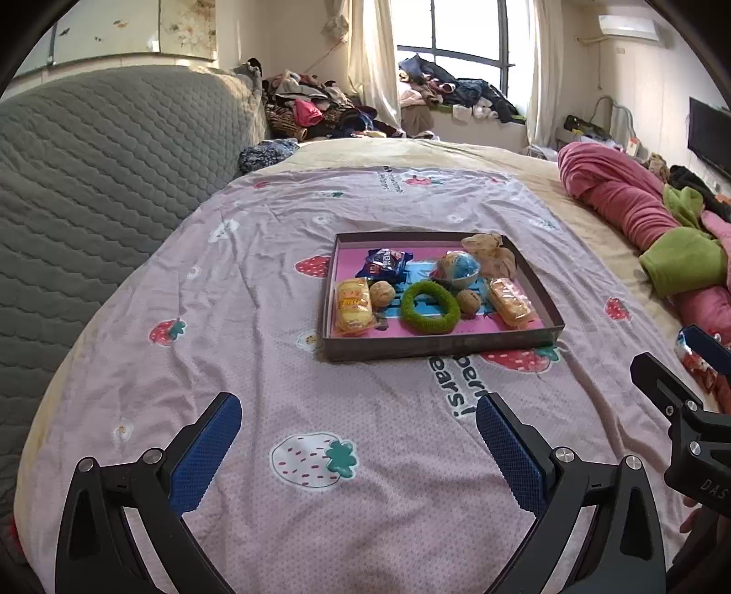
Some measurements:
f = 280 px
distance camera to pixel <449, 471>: 20.6 cm
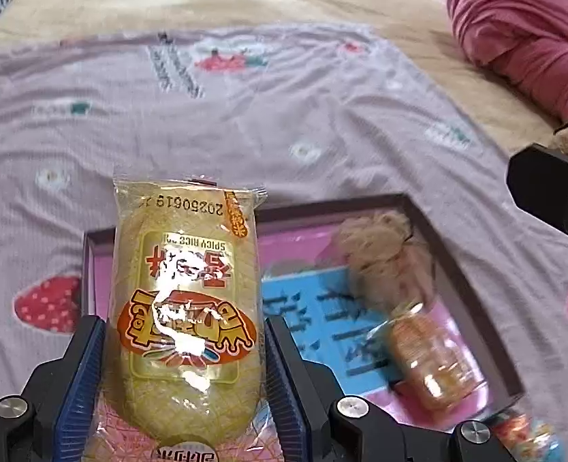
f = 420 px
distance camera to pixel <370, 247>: 33.2 cm
